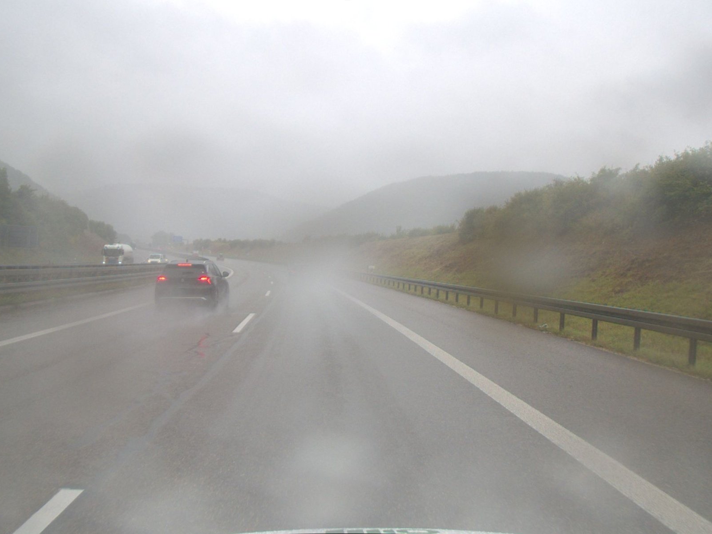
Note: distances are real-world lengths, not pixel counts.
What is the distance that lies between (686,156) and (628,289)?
8.04m

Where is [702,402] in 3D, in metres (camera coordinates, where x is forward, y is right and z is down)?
(8.34, 3.99, 1.48)

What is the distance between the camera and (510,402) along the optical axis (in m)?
8.11

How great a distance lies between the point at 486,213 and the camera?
2357 inches

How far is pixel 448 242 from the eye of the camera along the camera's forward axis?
6906 cm

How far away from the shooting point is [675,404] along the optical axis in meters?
8.14

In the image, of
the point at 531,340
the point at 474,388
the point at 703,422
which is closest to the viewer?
the point at 703,422

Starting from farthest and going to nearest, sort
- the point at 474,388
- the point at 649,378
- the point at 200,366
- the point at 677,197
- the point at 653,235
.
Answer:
the point at 653,235 → the point at 677,197 → the point at 200,366 → the point at 649,378 → the point at 474,388

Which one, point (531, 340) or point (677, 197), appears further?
point (677, 197)

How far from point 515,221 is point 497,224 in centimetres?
265

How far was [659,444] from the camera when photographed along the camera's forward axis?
6.28m

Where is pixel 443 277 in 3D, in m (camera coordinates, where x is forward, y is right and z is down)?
(50.67, 6.18, 0.72)

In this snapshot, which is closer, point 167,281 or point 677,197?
point 167,281

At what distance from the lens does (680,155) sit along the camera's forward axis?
96.0 feet

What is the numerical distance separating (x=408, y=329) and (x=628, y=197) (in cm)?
1998

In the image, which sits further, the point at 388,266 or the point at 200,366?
the point at 388,266

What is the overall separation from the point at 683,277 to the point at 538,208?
80.6ft

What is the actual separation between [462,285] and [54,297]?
79.1ft

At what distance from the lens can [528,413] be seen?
761 centimetres

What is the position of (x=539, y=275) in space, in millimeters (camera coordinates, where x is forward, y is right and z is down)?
(33911, 8597, 367)

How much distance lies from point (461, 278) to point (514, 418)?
3927 centimetres

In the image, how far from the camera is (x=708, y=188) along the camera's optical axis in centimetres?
2578

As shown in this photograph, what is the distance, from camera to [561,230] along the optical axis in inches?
1584
